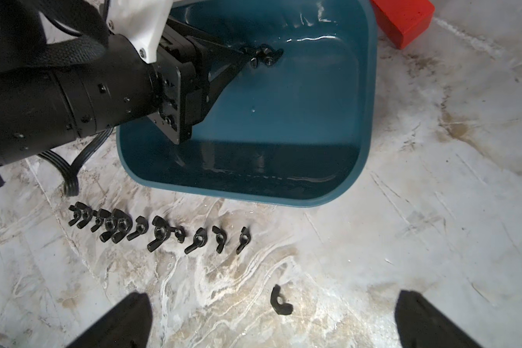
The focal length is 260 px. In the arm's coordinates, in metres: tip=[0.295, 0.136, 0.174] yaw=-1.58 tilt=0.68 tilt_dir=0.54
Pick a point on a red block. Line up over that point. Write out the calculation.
Red block: at (402, 8)
Spot straight below the gripper: (343, 232)
Offset right in the picture ≈ 0.054 m
Offset up in the picture ≈ 0.172 m
Picture right, in the arm's axes = (cos(yaw), sin(yaw)) = (cos(-1.58), sin(-1.58)) = (-0.009, -1.000)
Picture up, in the arm's axes = (-sin(yaw), cos(yaw)) = (1.000, -0.009)
Move = offset right × picture right + offset up × picture up = 0.054 × (-0.009, -1.000) + 0.172 × (1.000, -0.009) = (0.172, -0.056) m
Goal = tip + move = (0.295, 0.136) + (0.172, -0.056) = (0.467, 0.080) m
Distance to move = √(0.172² + (-0.056)²) = 0.181 m
Lined up before the move (within 0.02 m)? 0.181 ≥ 0.02, so no
